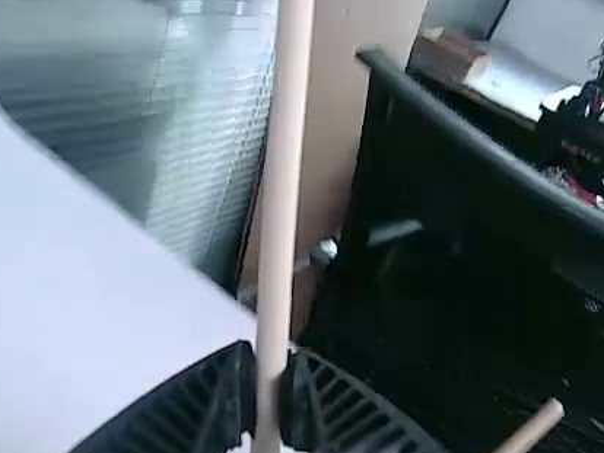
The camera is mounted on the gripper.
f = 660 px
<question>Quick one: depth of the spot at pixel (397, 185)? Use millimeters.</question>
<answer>approx. 674 mm</answer>
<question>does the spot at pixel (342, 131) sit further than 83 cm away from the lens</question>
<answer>yes</answer>
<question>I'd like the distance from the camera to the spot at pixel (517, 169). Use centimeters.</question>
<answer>approx. 52.8 cm</answer>
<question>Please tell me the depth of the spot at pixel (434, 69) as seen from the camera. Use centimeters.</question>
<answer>approx. 143.2 cm</answer>
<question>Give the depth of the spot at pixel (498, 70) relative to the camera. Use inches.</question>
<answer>approx. 63.2 in</answer>
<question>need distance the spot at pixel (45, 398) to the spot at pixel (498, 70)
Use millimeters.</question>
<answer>approx. 1433 mm</answer>
